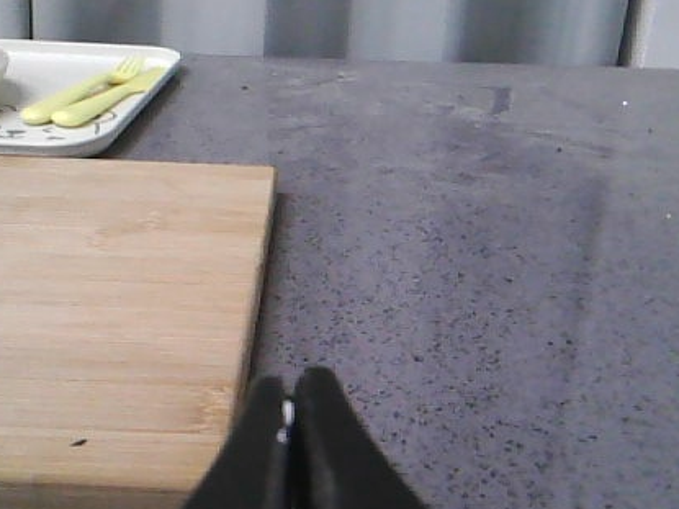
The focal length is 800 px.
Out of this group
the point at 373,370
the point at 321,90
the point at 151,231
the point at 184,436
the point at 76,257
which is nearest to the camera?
the point at 184,436

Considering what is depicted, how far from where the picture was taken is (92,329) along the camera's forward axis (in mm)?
274

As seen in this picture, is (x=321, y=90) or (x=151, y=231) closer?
(x=151, y=231)

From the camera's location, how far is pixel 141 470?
0.711ft

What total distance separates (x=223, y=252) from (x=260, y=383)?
228mm

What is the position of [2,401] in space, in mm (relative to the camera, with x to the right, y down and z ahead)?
(-100, 44, 237)

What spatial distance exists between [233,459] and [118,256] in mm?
249

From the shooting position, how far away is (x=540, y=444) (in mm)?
263

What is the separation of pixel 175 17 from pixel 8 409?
617mm

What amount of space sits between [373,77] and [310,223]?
0.313 metres

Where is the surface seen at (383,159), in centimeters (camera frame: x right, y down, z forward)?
(2.7, -5.9, 50.0)

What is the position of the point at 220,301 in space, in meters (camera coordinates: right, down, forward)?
(-0.044, 0.017, 0.295)

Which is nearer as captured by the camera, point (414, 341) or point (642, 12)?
point (414, 341)

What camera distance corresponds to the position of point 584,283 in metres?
0.362

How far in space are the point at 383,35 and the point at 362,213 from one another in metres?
0.399

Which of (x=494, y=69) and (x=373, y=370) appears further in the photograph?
(x=494, y=69)

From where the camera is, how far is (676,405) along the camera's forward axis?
0.287 m

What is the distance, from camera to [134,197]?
38.1 centimetres

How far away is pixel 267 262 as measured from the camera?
363 millimetres

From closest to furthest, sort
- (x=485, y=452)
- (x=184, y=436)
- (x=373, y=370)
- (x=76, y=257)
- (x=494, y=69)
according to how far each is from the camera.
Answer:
(x=184, y=436) → (x=485, y=452) → (x=373, y=370) → (x=76, y=257) → (x=494, y=69)

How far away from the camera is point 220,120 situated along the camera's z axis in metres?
0.560

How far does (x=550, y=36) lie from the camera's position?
2.495ft

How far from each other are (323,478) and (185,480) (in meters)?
0.140
